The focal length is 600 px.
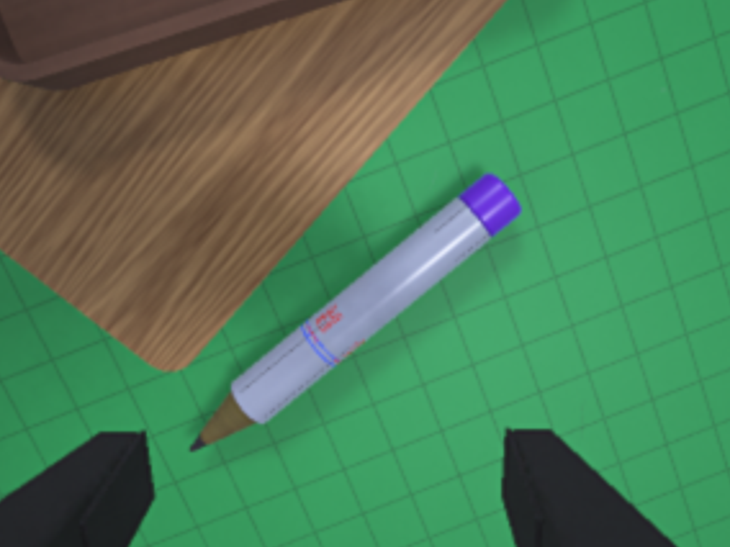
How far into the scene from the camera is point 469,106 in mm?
183

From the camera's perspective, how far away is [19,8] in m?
0.17

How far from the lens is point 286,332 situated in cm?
19.5

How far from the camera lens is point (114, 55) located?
159 millimetres

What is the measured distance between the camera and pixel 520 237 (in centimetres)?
19.1

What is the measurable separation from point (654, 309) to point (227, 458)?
0.15m

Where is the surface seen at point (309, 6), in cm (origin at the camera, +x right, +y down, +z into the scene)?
(-1.5, -7.7, 17.1)

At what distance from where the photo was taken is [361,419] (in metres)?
0.20

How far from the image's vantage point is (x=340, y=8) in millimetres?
177

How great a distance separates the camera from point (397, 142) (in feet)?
0.61

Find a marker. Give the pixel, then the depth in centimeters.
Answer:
(363, 306), 17.7 centimeters

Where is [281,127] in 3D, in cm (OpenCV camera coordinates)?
(-2.4, -4.5, 18.3)
